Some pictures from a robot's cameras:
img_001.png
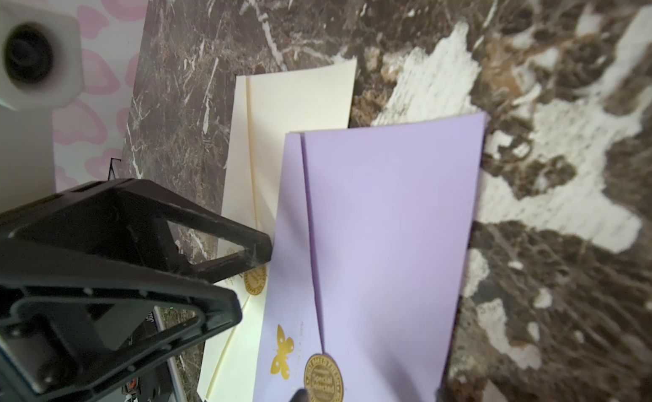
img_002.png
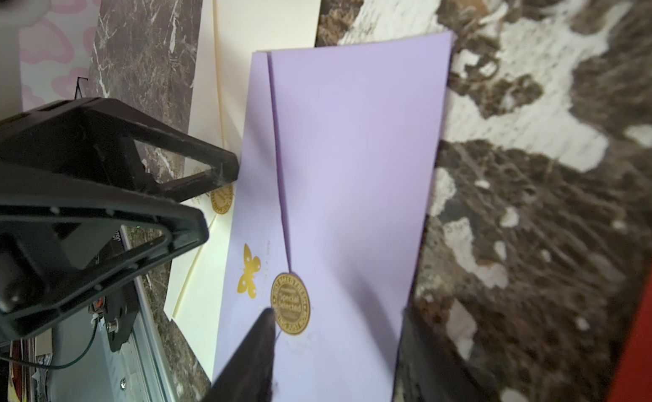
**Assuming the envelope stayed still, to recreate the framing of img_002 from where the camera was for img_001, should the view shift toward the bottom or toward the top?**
toward the bottom

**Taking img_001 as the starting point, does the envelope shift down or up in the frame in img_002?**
up

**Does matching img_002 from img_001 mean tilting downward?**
yes

